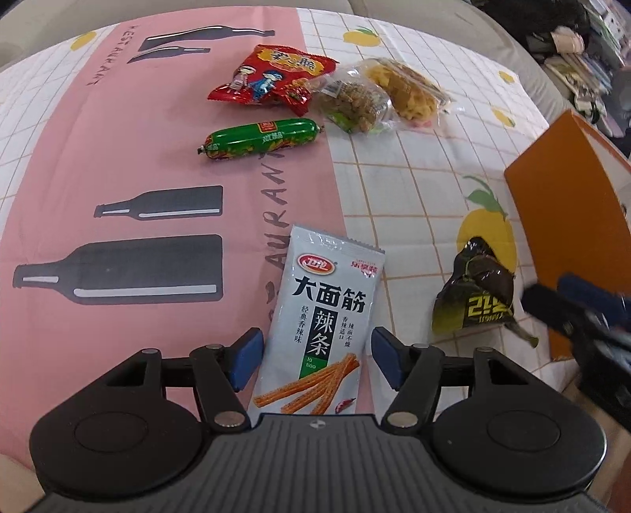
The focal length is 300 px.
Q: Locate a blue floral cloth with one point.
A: There isn't a blue floral cloth in this view.
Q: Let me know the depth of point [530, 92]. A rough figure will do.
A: About 0.52 m.
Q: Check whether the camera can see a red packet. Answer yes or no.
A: Yes.
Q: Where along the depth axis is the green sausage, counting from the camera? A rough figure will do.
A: About 0.19 m.
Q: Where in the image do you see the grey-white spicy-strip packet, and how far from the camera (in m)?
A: [319, 327], 0.16 m
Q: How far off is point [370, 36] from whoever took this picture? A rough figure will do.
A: About 0.33 m.
